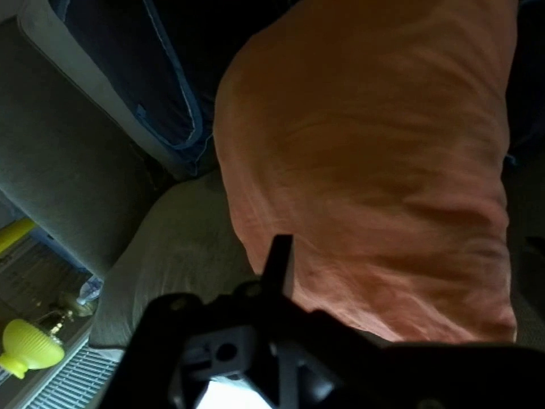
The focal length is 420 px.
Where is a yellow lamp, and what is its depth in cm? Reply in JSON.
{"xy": [33, 350], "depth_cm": 136.9}
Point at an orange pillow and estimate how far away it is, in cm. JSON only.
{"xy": [361, 131], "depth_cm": 30.4}
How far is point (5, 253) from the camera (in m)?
2.38
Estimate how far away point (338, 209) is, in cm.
32.0
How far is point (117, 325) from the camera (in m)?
1.01
